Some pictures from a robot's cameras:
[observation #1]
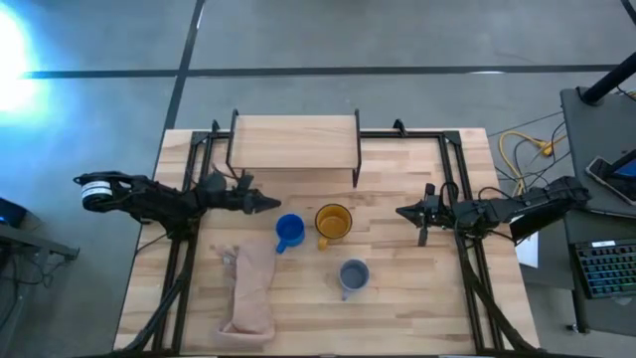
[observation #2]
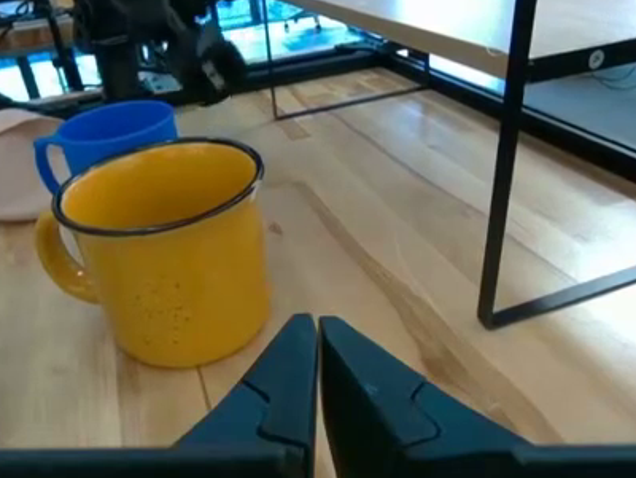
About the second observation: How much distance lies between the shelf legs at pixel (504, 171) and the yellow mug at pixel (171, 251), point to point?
around 0.164 m
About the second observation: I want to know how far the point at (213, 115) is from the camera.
around 0.666 m
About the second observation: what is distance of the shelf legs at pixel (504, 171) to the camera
around 0.256 m
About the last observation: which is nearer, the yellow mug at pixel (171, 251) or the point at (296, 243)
the yellow mug at pixel (171, 251)
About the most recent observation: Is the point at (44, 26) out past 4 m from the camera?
no
